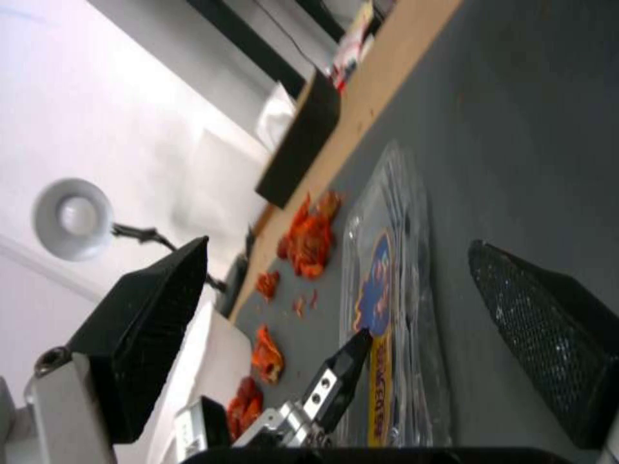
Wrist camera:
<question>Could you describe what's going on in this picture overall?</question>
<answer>A gripper with black textured fingers is positioned over a dark grey tabletop, and the view is strongly tilted. On the table there is a clear plastic package with a colourful label and several crumpled reddish-orange pieces. A white wall and a lamp are visible in the background.</answer>
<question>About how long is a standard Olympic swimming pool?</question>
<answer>An Olympic swimming pool is 50 metres long.</answer>
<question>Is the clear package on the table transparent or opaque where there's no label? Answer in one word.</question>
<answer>Transparent</answer>
<question>What's the range from the camera to the container at pixel (394, 270)? Roughly is fine. Write numbers in words.</question>
<answer>Twenty-six centimetres</answer>
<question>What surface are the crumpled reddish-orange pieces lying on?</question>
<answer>They are lying on the dark grey tabletop.</answer>
